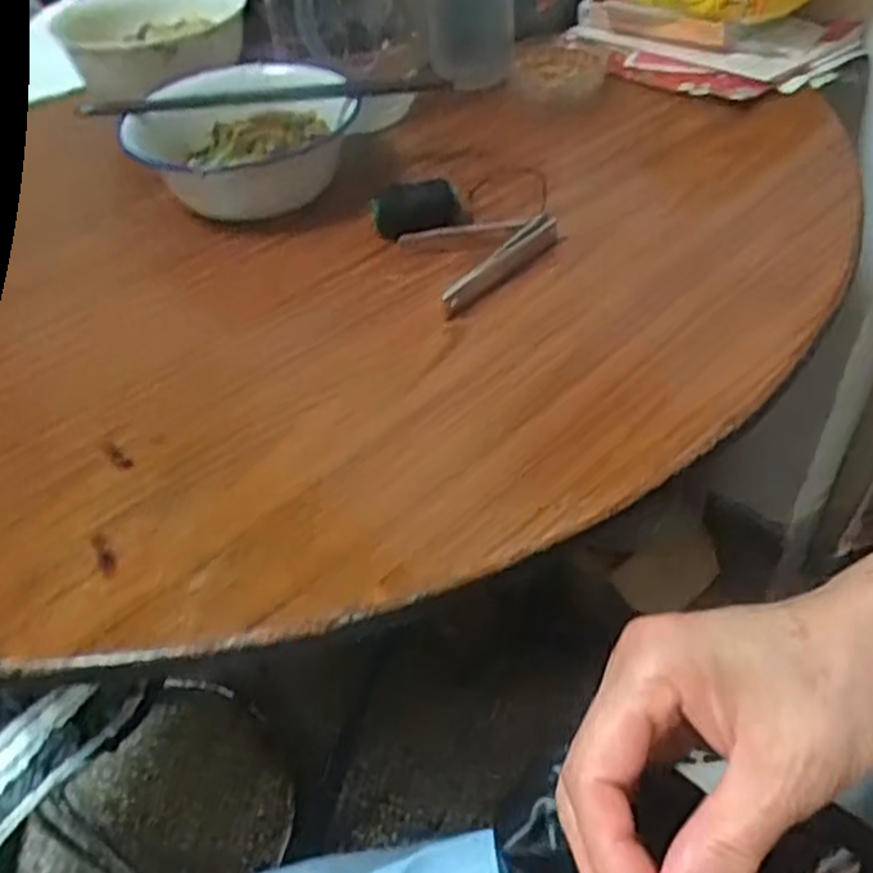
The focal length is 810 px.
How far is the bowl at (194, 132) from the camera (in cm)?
55.0
